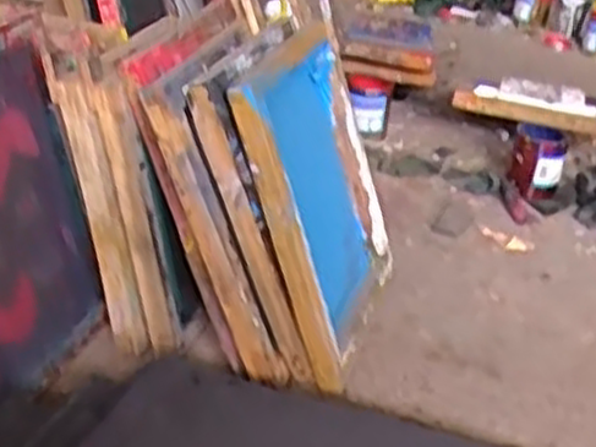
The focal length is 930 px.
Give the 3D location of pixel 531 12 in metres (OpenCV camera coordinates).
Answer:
(0.683, -0.615, 2.689)

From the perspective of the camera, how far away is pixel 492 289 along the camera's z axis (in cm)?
153.6

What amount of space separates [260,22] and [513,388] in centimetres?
64.2

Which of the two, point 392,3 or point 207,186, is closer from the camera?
point 207,186

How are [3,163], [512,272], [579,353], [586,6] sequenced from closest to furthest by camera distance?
[3,163], [579,353], [512,272], [586,6]

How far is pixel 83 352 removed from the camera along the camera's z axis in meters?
1.292

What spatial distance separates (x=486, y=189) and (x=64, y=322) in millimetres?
883

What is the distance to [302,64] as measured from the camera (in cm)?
132.5

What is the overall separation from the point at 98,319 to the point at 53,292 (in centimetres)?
11.2

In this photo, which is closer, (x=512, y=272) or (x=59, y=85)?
(x=59, y=85)

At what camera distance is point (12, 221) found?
1.133 metres

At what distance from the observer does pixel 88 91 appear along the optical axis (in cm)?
114.7

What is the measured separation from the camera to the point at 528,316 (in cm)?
148.6

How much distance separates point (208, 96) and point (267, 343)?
0.348 metres

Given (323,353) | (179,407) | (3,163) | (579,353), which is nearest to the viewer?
(179,407)

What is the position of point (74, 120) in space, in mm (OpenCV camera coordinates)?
(-280, -129, 1163)

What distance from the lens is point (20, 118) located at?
113.9 cm

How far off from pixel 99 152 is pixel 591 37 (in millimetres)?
1829

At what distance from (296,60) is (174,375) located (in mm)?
510

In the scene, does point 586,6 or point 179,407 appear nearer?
point 179,407

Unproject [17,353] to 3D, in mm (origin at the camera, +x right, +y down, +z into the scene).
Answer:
(-351, 162, 1172)

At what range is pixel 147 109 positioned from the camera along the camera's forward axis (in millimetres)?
1108

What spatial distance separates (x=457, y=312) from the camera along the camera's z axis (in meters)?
1.482
